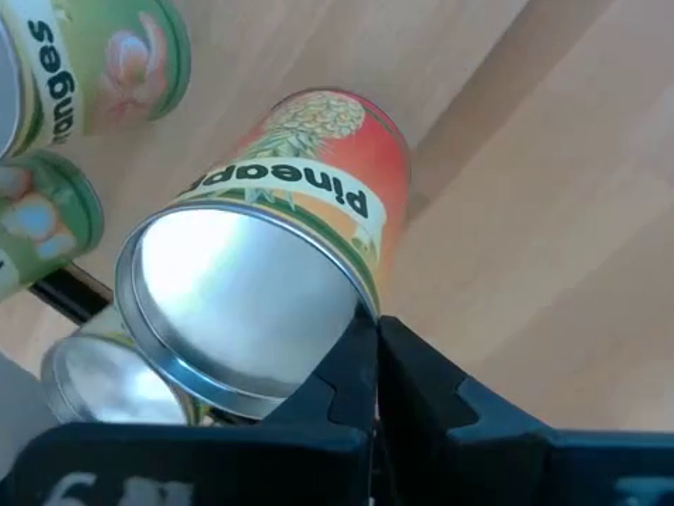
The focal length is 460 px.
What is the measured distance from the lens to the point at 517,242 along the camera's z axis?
10.47 inches

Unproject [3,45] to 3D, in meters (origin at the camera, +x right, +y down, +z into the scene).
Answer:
(-0.098, -0.061, 0.131)

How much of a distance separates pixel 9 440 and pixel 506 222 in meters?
2.674

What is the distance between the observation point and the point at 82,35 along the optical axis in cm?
15.4

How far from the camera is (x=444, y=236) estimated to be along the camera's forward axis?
0.274 metres

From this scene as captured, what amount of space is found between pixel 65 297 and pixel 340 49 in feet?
0.941

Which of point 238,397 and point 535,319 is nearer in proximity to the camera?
point 238,397

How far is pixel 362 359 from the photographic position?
80mm

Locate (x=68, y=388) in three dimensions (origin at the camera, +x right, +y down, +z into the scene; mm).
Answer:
(-111, 56, 183)

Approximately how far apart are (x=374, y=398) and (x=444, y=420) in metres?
0.011

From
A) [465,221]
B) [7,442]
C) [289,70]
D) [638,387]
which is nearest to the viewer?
[289,70]

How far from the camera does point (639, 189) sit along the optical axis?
239 millimetres

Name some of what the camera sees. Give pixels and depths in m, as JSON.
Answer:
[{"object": "red-orange pineapple can", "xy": [285, 224], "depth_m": 0.097}]

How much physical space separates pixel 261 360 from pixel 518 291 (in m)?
0.201

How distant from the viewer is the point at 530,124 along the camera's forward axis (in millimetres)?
237

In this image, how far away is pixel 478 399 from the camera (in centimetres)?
6.6

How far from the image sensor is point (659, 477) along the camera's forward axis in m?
0.035

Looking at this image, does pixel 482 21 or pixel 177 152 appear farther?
pixel 177 152
